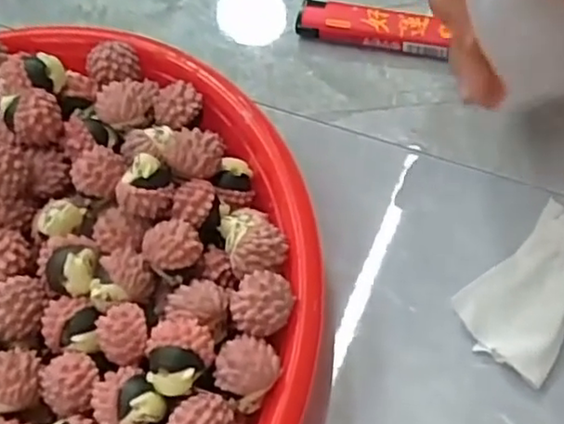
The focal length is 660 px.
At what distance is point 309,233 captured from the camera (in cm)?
22.3

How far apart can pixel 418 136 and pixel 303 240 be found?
77 mm

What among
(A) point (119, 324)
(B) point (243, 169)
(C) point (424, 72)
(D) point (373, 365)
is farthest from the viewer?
(C) point (424, 72)

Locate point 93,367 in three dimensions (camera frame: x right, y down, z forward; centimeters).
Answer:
(-5.7, 4.7, 20.8)

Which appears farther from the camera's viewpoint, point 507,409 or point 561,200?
point 561,200

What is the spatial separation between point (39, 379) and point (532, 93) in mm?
186

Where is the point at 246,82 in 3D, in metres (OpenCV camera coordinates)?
(-0.015, -0.058, 0.291)

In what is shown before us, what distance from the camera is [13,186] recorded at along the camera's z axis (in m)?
0.230

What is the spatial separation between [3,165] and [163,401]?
96 millimetres

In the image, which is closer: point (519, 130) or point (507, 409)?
point (507, 409)

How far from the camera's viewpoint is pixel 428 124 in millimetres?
267

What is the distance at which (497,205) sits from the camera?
0.247 m

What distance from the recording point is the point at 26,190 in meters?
0.240

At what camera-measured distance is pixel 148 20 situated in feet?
1.027

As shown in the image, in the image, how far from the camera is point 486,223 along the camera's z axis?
24.4 centimetres

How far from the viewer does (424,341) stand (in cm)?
22.9

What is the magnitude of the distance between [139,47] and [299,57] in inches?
2.73

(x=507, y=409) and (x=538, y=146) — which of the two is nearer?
(x=507, y=409)

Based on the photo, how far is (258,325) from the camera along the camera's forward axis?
0.671ft

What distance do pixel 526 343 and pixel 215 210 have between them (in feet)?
0.380

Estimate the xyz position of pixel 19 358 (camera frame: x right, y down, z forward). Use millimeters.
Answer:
(-80, 44, 210)

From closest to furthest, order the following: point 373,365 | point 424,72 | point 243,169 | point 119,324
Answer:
1. point 119,324
2. point 373,365
3. point 243,169
4. point 424,72

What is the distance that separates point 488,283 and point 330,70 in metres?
0.116
